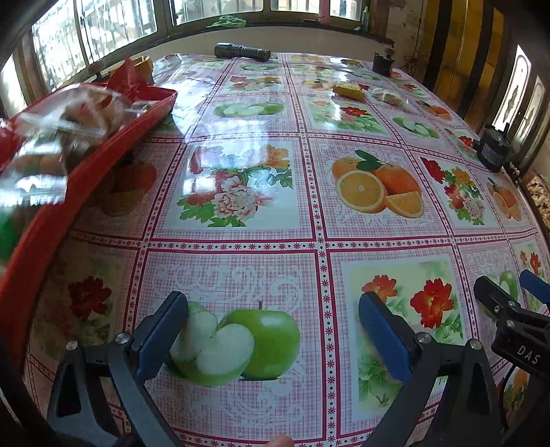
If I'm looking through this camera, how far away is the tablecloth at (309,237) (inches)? 5.2 in.
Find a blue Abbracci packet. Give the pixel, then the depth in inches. The camera can't see the blue Abbracci packet from here.
